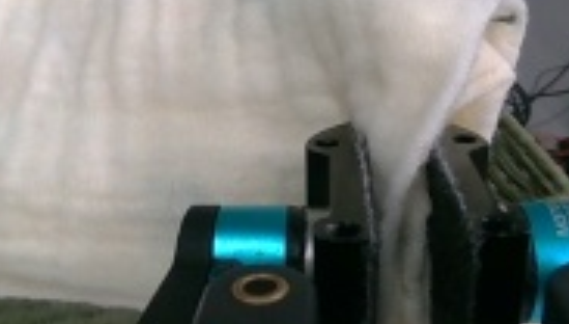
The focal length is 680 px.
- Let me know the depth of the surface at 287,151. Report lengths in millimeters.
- Around 114 mm.
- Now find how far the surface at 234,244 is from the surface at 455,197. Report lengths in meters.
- Approximately 0.027 m.
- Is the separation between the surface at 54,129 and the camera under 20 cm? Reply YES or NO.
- YES
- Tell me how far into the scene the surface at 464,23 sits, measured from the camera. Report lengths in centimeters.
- 10.0 cm.
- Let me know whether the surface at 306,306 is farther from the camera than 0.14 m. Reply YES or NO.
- NO
